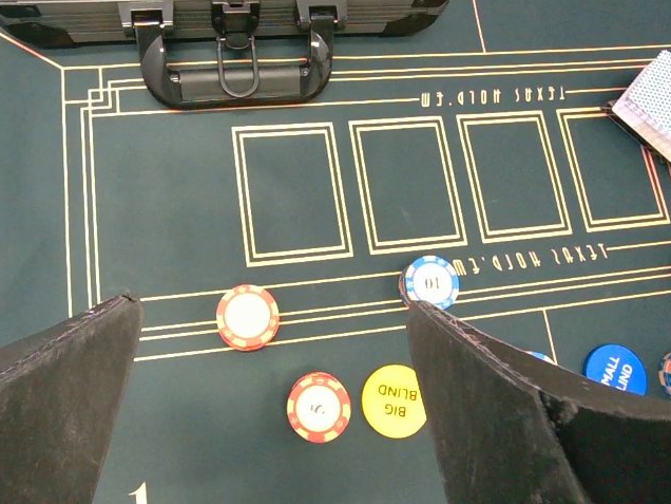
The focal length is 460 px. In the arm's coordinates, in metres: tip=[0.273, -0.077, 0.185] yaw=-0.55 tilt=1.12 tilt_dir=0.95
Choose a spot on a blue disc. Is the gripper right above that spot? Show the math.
Blue disc: pixel (614, 367)
Going straight down, the gripper lands at: (249, 334)
Offset right in the picture ≈ 0.275 m
Offset up in the picture ≈ -0.019 m
Picture right, in the arm's axes = (cos(yaw), sin(yaw)) = (cos(-0.55), sin(-0.55)) = (0.853, -0.523)
Picture up, in the arm's axes = (-sin(yaw), cos(yaw)) = (0.523, 0.853)
Move = offset right * picture right + offset up * picture up = 0.275 * (0.853, -0.523) + (-0.019) * (0.523, 0.853) = (0.225, -0.160) m
Goal = tip + move = (0.273, -0.077) + (0.225, -0.160) = (0.498, -0.237) m
Length of the move = sqrt(0.225^2 + (-0.160)^2) = 0.276 m
Lined up (within 0.02 m)? 0.276 >= 0.02, so no
